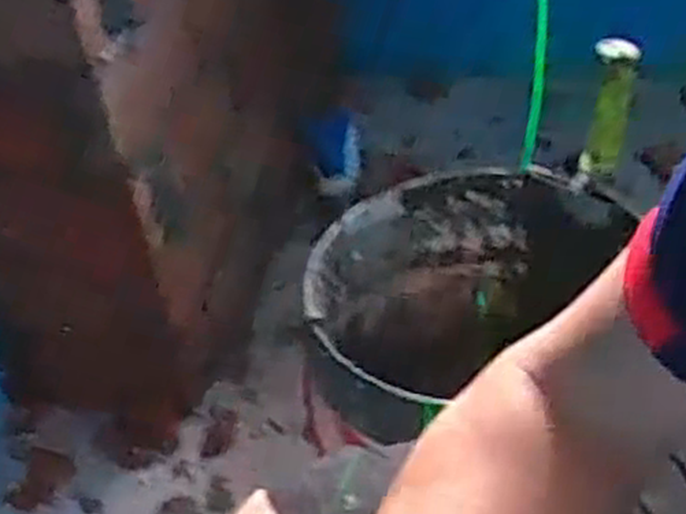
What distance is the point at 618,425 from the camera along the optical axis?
0.424 metres

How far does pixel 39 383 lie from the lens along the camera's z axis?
119.3 cm

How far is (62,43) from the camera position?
0.986 meters

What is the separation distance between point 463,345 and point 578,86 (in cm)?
73.8

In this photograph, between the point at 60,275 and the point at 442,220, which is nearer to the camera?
the point at 442,220

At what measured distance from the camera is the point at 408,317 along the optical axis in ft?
3.426

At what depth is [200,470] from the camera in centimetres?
114.7

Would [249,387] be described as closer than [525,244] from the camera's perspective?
No

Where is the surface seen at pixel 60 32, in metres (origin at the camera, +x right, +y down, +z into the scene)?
(-0.267, -0.213, 0.976)

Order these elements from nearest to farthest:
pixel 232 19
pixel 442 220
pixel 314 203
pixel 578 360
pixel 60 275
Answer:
pixel 578 360 → pixel 442 220 → pixel 60 275 → pixel 232 19 → pixel 314 203

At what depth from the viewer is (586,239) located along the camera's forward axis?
1029 mm

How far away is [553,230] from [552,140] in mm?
669

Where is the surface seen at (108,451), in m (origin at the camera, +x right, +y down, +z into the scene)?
(-0.274, 0.228, 1.188)

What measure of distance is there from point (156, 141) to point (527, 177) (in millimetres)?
516

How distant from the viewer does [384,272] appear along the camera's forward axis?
3.308ft

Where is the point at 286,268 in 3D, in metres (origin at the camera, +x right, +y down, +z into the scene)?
(-0.085, 0.018, 1.530)

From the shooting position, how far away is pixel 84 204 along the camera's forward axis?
1.114m

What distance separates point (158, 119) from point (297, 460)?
0.447 meters

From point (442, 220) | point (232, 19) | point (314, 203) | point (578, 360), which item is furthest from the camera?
point (314, 203)

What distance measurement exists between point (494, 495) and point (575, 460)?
43 mm

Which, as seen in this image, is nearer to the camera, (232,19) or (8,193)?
(8,193)

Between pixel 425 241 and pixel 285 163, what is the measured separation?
45.5 centimetres

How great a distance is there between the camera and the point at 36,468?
3.936 ft
